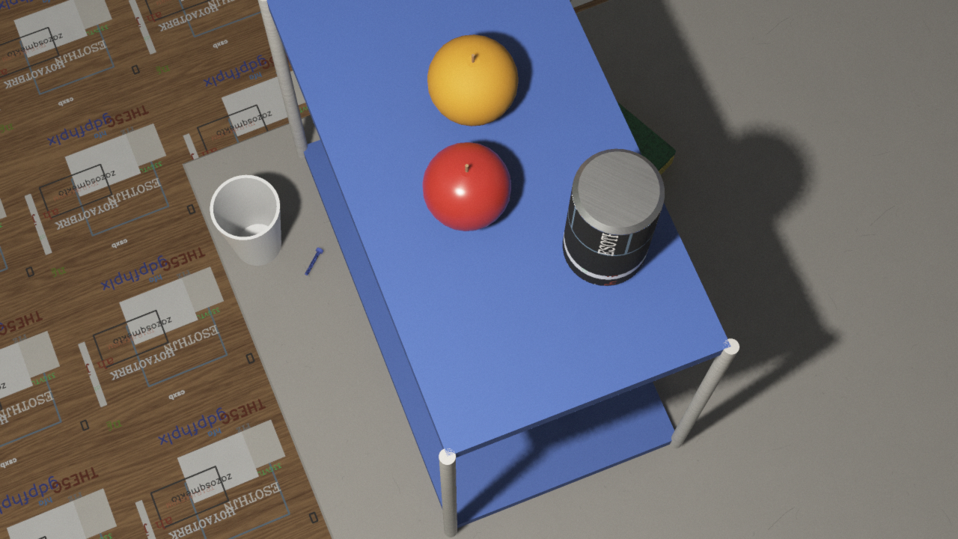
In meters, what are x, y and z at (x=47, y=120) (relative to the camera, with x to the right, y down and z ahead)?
(-0.687, -0.237, 2.471)

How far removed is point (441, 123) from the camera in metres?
1.25

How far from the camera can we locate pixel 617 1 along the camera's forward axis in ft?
5.44

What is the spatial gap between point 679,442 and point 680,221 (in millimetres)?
236

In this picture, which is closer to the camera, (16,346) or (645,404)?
(645,404)

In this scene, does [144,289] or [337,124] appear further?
[144,289]

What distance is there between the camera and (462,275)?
1206 millimetres

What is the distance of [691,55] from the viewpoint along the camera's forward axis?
1.64 m

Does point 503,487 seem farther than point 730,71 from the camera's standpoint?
No

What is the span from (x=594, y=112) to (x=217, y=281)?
1245 mm

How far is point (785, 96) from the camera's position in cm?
162.2

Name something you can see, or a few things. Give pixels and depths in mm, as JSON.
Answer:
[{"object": "cup", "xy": [248, 217], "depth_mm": 1549}]

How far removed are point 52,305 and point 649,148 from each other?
1.16 meters

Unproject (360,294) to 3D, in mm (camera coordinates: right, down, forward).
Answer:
(-117, 25, 1529)

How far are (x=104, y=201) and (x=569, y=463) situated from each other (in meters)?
1.20

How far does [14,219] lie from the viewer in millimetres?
2416

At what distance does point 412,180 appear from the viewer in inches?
48.51

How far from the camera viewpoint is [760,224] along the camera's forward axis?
157.5 cm
